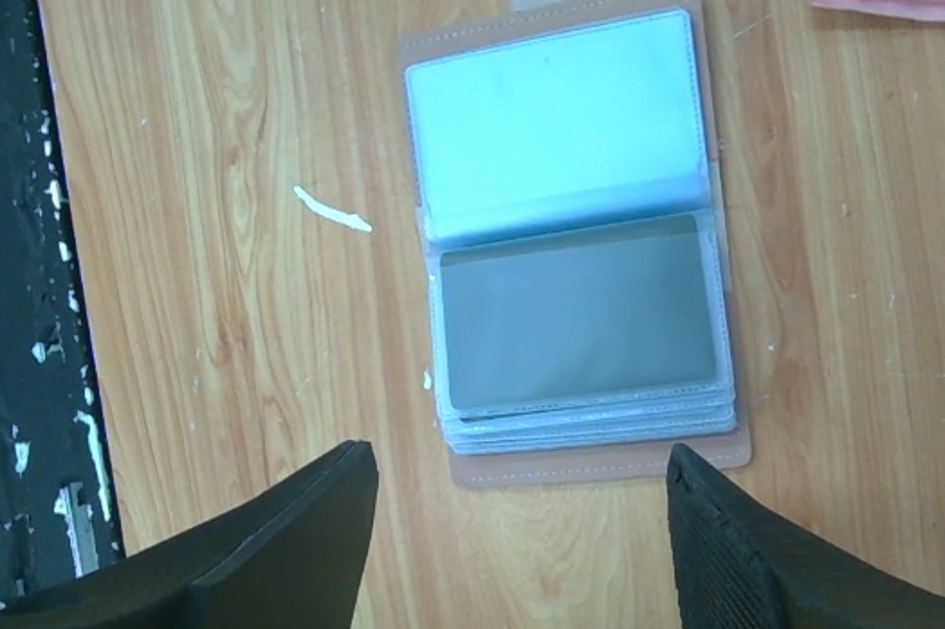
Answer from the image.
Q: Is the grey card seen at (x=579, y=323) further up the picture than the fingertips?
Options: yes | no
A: yes
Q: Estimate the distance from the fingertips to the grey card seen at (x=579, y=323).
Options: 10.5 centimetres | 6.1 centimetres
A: 10.5 centimetres
